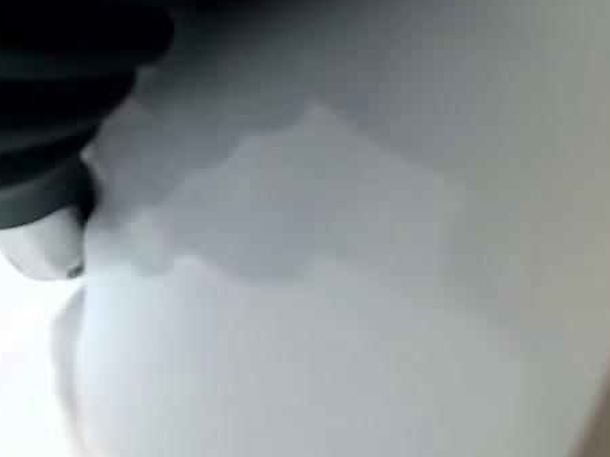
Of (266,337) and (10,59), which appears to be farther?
(266,337)

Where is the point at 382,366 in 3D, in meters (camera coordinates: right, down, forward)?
(0.021, 0.039, 0.125)

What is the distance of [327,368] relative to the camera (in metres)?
0.126

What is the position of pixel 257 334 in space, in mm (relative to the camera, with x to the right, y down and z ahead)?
(-15, 33, 130)

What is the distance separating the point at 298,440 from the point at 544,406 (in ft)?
0.212

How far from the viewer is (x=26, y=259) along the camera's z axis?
9.1cm

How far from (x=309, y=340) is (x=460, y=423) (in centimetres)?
4.4

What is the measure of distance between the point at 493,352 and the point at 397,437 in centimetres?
3.5

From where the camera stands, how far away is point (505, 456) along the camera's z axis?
119 millimetres

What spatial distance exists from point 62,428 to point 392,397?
117 millimetres

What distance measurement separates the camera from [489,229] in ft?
0.432

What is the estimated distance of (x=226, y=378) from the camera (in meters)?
0.132

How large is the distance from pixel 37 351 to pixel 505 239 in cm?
17.0

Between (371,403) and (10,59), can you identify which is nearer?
(10,59)

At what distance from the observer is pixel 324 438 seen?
123mm

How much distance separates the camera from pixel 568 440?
0.393 ft

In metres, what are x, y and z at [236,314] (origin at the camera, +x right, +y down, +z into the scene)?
(-0.021, 0.027, 0.131)

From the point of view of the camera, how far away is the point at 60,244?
0.309 ft

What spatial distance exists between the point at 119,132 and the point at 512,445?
0.469 ft

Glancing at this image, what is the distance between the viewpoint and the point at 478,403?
12.2cm
